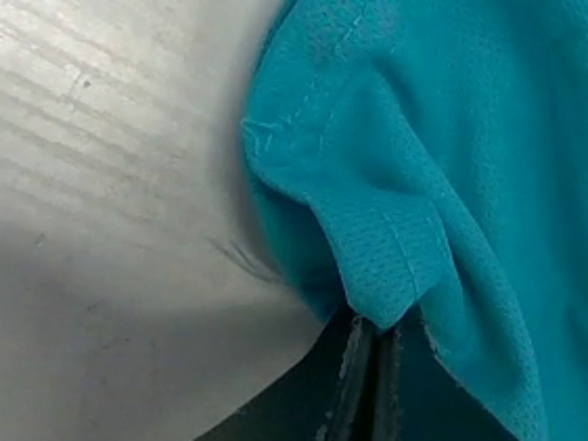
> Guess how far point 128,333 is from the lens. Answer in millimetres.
Approx. 142 millimetres.
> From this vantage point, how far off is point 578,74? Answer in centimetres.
Approx. 15.6 centimetres.
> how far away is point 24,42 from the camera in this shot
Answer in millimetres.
Approx. 131 millimetres.
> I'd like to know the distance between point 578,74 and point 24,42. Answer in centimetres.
Approx. 9.9 centimetres.
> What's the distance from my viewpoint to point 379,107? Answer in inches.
Approx. 6.0 inches.
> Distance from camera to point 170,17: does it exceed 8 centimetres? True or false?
True.
